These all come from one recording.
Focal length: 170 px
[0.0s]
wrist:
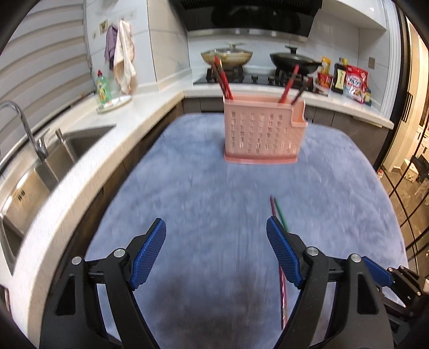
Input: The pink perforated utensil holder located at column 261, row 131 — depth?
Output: About 323 mm.
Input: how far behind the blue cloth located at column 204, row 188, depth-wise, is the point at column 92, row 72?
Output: About 340 mm.
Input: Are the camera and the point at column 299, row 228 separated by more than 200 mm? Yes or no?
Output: Yes.
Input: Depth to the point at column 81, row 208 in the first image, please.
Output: About 251 mm.
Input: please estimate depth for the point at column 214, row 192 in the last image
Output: About 319 mm.
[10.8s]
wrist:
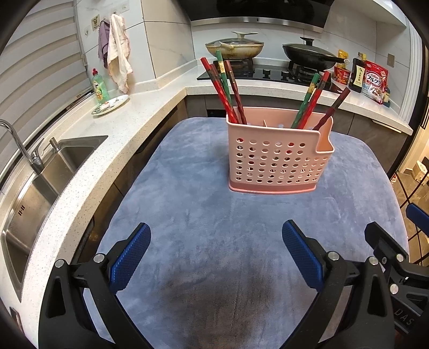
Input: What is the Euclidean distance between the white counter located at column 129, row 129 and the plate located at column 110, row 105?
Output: About 368 mm.
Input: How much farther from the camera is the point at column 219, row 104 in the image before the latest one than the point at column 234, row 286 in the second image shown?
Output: 570 mm.
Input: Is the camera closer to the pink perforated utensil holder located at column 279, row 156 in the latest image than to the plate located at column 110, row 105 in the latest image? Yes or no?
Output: Yes.
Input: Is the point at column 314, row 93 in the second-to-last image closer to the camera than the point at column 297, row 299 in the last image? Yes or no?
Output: No.
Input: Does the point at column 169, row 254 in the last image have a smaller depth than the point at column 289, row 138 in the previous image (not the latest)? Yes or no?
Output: Yes.
